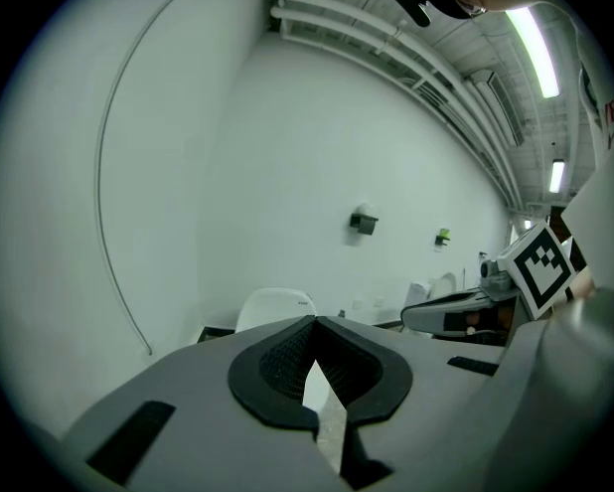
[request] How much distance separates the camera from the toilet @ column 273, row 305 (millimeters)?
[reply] 729 millimeters
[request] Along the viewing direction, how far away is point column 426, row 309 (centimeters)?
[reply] 12.7 centimeters
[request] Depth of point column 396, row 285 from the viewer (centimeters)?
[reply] 133.7 centimeters
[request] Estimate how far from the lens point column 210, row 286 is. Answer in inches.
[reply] 37.4 inches
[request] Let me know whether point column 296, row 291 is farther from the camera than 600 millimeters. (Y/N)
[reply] Y
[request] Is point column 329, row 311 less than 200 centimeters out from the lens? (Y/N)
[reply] Y
